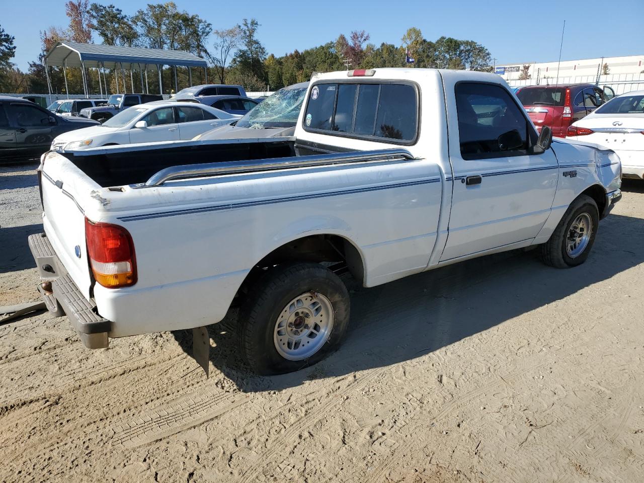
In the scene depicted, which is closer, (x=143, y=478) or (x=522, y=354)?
(x=143, y=478)

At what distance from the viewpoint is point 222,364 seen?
3.51 meters

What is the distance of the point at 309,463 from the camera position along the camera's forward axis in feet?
8.63

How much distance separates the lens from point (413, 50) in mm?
58312

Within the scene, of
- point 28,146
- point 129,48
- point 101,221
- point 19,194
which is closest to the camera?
point 101,221

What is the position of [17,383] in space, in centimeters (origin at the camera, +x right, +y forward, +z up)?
(-200, 321, -93)

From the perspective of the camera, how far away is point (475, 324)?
4117mm

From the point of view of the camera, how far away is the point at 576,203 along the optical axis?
196 inches

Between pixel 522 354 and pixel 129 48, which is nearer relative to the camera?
pixel 522 354

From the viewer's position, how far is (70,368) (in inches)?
134

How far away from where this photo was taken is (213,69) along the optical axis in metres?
57.2

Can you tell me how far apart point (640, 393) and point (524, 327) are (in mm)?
982

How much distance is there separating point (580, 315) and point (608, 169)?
6.47ft

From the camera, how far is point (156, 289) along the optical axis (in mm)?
2617

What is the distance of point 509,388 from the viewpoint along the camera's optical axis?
329 cm

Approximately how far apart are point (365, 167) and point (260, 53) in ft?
184

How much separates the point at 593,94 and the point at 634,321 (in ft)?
34.6

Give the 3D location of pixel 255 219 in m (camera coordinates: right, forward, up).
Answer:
(-0.38, 2.82, 0.13)

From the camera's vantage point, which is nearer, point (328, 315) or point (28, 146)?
point (328, 315)

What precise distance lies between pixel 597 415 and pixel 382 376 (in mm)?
1351

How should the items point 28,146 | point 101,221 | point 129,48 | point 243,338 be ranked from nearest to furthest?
point 101,221, point 243,338, point 28,146, point 129,48

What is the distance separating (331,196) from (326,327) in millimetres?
986

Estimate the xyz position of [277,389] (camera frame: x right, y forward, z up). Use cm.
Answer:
(-29, 323, -98)
